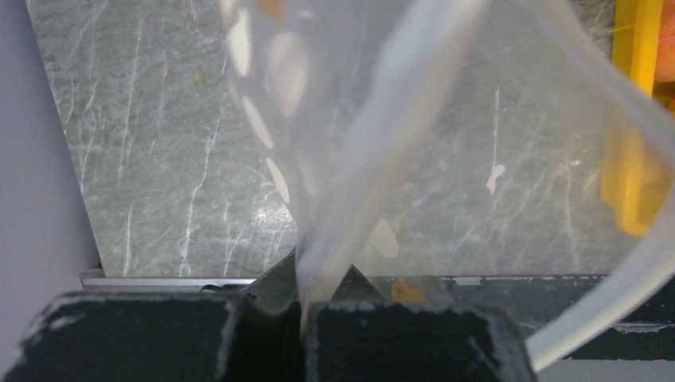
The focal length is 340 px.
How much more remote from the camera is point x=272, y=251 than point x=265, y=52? approx. 8.5 cm
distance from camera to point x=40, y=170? approx. 41.1 cm
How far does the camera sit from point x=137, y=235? approx. 44.6 cm
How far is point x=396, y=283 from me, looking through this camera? approx. 42.7 cm
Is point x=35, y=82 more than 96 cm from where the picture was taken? nope
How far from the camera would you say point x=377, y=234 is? approx. 41.0 cm
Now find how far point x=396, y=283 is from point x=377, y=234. approx. 7.0 cm
